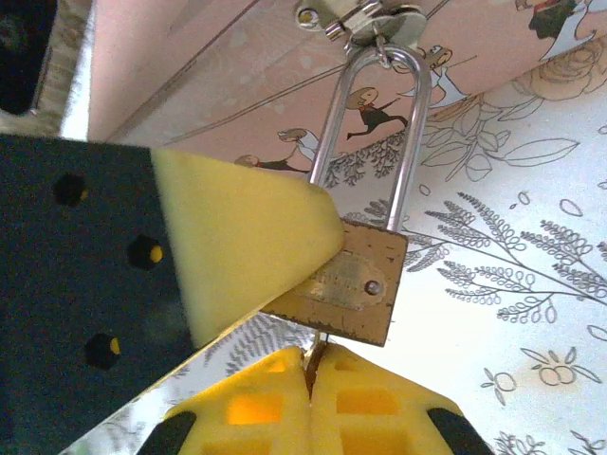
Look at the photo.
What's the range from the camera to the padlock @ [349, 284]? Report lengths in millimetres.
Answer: 82mm.
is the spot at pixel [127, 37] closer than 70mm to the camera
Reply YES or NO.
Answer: NO.
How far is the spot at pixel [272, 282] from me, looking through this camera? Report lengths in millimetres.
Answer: 68mm.
